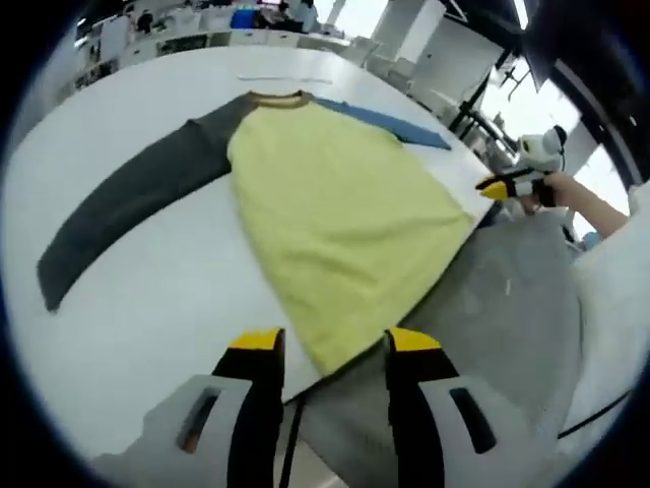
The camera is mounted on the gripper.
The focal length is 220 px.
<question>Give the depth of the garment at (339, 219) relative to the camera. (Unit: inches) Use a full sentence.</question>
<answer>The camera depth at the garment at (339, 219) is 9.3 inches.</answer>
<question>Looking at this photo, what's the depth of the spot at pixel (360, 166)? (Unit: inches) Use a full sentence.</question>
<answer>The camera depth at the spot at pixel (360, 166) is 12.1 inches.</answer>
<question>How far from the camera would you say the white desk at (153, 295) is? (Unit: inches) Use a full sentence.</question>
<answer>The photo places the white desk at (153, 295) at a depth of 5.0 inches.</answer>
